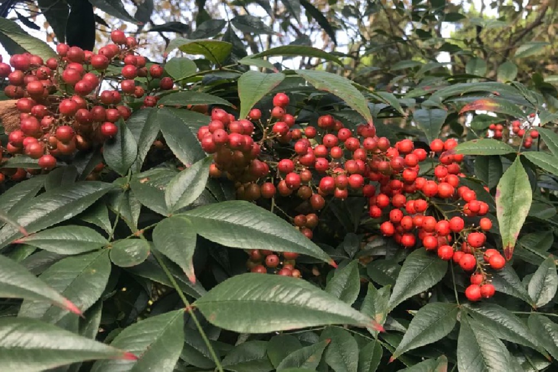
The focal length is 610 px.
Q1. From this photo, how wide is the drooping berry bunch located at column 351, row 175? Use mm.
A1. about 94 mm

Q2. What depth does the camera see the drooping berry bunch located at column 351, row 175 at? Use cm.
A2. about 33.2 cm

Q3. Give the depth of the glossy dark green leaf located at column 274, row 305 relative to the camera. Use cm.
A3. about 23.4 cm

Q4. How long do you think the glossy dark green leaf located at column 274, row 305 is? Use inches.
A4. about 2.7 in

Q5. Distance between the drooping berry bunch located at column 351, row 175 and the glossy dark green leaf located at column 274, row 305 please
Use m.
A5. about 0.113 m

